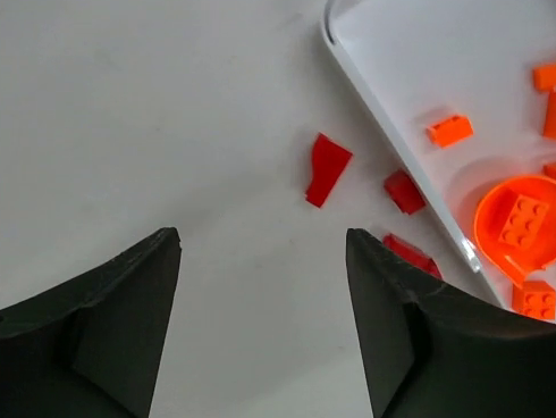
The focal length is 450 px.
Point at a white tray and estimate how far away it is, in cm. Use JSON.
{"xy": [438, 30], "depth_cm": 20.8}
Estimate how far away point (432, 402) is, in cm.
6.7
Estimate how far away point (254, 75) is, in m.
0.225
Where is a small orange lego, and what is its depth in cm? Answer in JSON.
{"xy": [451, 131], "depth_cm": 20.5}
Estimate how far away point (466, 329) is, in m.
0.063
